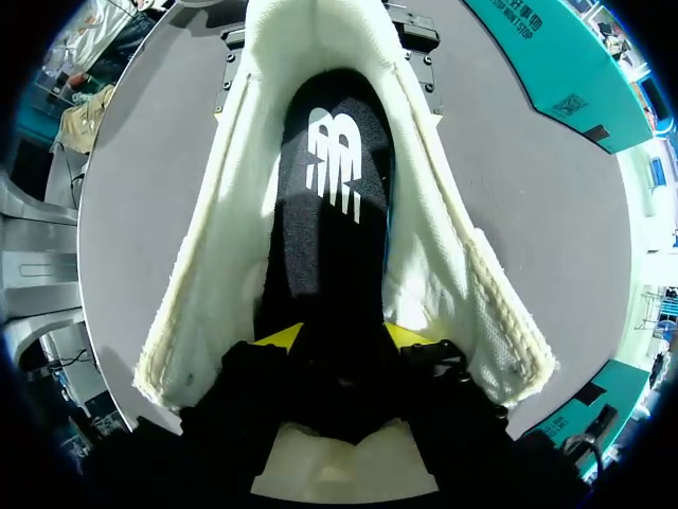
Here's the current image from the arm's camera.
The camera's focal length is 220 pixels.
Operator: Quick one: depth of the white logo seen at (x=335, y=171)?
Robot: 11.3 cm or so.
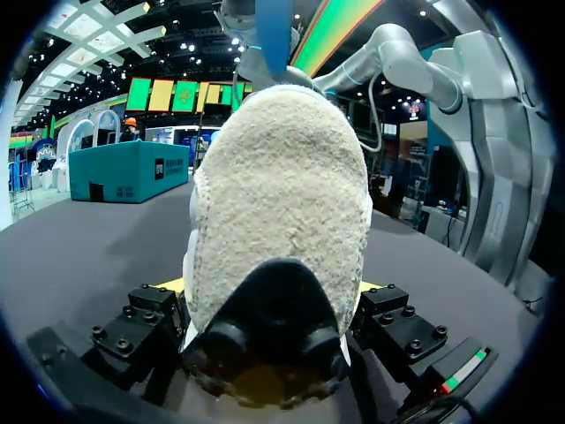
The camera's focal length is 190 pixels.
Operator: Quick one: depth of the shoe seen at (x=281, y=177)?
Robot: 6.0 cm or so.
